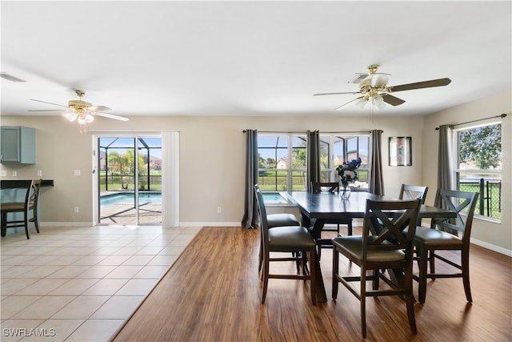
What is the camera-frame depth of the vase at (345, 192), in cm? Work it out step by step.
Edges: (347, 184), (342, 200)
Actual size parallel to the image plane ≈ 19.6 cm
Size in the image = sqrt((347 - 342)^2 + (200 - 184)^2) = 17 px
Focal length ≈ 230 px
Distance = focal length * actual size / size in the image = 230 * 19.6 / 17 = 265.2 cm
